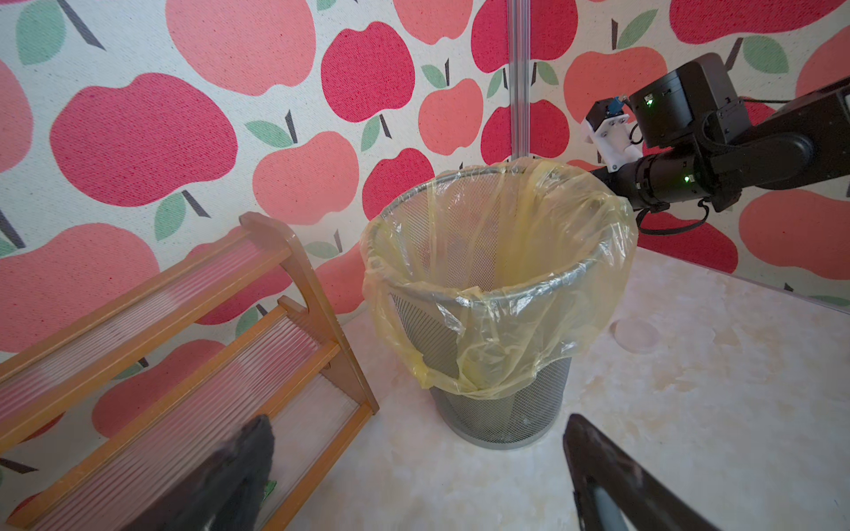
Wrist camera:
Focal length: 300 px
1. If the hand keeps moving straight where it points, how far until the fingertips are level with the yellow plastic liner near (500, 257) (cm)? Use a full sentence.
The fingertips would draw even with the yellow plastic liner near (500, 257) after a forward move of 32.3 cm.
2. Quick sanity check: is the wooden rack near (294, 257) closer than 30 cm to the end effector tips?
Yes.
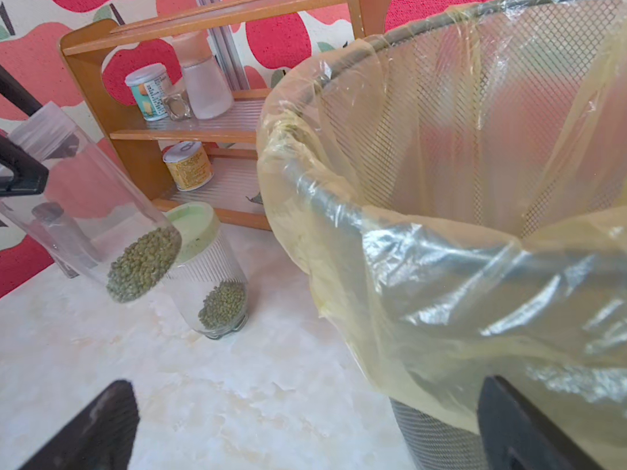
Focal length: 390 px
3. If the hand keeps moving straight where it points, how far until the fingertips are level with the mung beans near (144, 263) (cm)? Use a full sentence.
The fingertips would draw even with the mung beans near (144, 263) after a forward move of 14.2 cm.
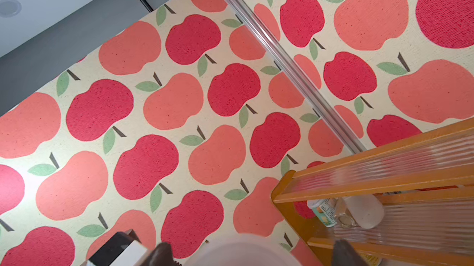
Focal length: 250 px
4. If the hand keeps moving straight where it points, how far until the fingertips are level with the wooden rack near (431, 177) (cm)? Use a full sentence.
The fingertips would draw even with the wooden rack near (431, 177) after a forward move of 17.0 cm.
